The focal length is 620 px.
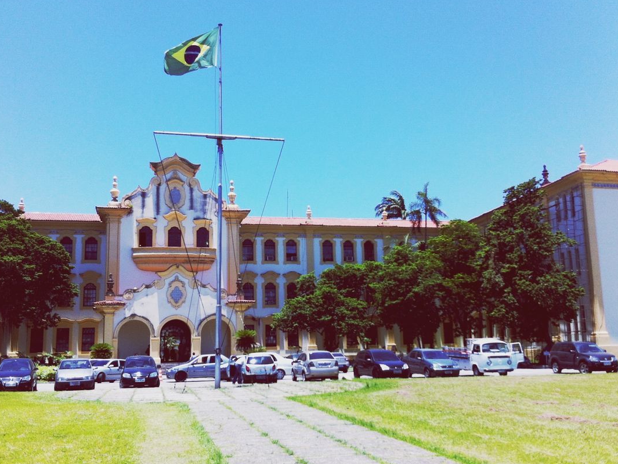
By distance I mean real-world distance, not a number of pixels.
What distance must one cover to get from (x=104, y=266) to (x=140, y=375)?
23381 mm

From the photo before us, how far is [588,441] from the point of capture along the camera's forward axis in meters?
9.57

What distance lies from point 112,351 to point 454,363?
22.1 m

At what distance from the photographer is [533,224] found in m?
38.4

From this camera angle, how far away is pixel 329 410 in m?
14.1

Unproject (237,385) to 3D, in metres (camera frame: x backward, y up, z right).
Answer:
(-25.25, -6.30, -2.95)

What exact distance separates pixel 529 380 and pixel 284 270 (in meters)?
30.4

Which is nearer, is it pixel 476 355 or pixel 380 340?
pixel 476 355

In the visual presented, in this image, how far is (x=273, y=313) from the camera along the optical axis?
50.3 meters

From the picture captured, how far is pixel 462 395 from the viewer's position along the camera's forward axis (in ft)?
56.0

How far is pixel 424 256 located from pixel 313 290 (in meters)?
9.45

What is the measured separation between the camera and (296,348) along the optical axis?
163 feet

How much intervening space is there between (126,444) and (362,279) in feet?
122

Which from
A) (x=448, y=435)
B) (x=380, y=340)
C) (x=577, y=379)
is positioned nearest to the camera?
(x=448, y=435)

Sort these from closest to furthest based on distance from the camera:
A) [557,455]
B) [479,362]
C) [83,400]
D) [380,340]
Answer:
[557,455], [83,400], [479,362], [380,340]

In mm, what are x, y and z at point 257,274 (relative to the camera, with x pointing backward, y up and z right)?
(-50873, -3499, -4210)

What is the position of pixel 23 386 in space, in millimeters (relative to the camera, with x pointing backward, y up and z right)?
(-23861, -5973, -11042)

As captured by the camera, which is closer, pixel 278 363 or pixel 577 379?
pixel 577 379

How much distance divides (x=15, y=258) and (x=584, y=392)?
34056 mm

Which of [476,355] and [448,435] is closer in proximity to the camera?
[448,435]

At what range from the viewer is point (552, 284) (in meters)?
36.0

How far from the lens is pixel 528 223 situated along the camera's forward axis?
38.5 m

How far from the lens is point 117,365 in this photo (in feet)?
110
